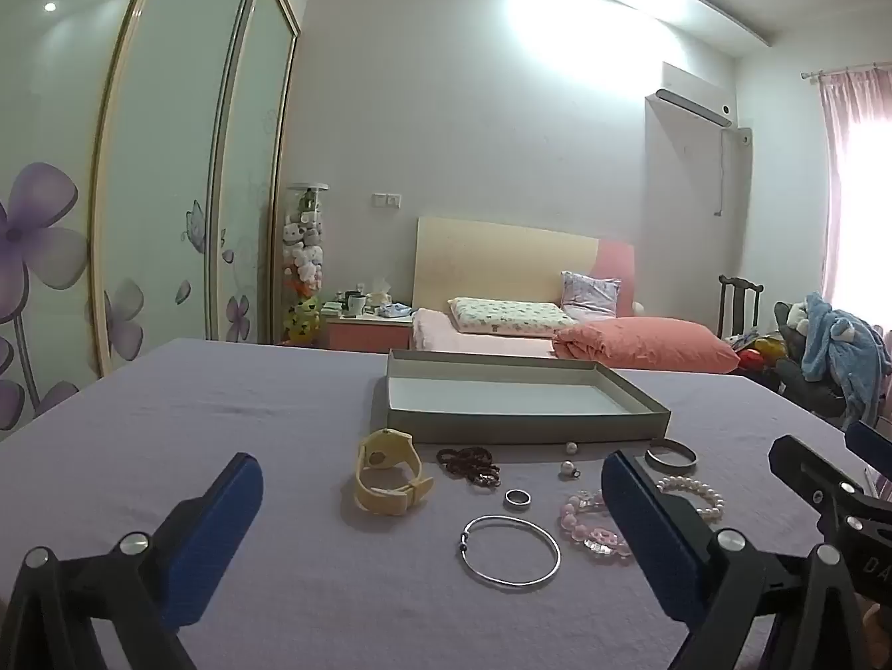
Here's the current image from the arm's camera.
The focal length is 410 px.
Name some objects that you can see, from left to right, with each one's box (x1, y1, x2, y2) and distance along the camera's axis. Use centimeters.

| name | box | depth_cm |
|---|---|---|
| yellow wristwatch | [355, 428, 433, 516] | 33.4 |
| gray rectangular box | [386, 350, 671, 444] | 50.7 |
| silver ring | [503, 489, 532, 511] | 31.3 |
| pink pillow | [554, 317, 739, 374] | 139.2 |
| pink bead bracelet | [560, 491, 631, 558] | 24.9 |
| white air conditioner | [655, 63, 736, 128] | 218.8 |
| white pearl bracelet | [656, 476, 725, 522] | 33.0 |

